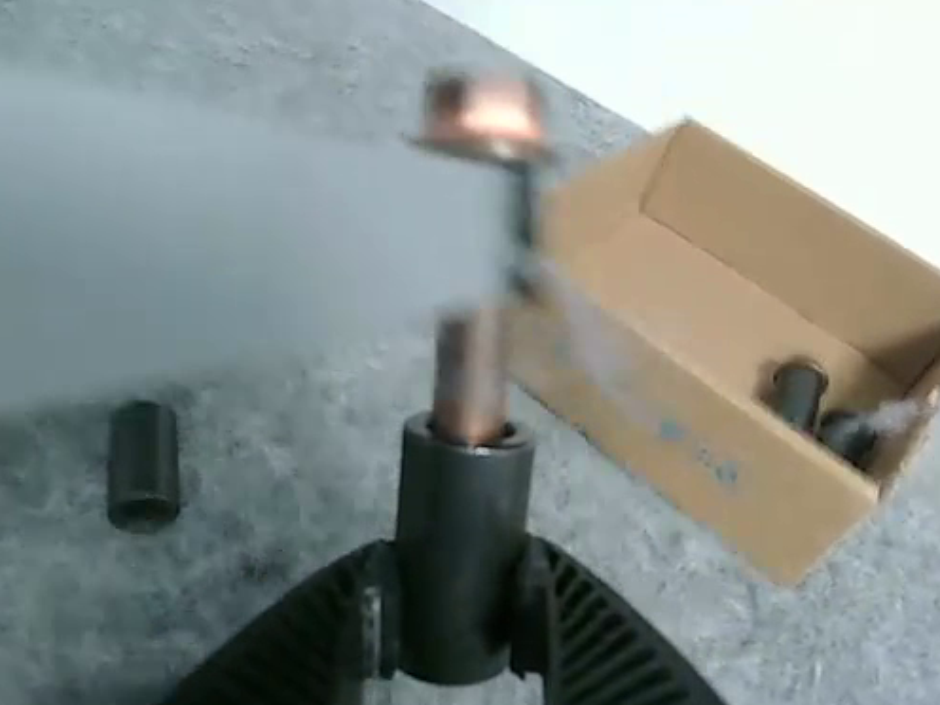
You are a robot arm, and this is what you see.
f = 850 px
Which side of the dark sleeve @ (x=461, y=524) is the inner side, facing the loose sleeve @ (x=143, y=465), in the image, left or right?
left
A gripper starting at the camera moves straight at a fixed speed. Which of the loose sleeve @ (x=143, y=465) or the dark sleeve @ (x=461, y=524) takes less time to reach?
the dark sleeve
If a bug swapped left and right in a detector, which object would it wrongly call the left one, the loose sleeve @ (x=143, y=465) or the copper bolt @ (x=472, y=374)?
the copper bolt
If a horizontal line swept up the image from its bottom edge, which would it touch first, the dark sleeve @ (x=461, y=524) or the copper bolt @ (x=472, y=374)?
the dark sleeve
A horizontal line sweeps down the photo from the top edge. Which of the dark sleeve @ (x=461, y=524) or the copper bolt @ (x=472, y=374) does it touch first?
the copper bolt
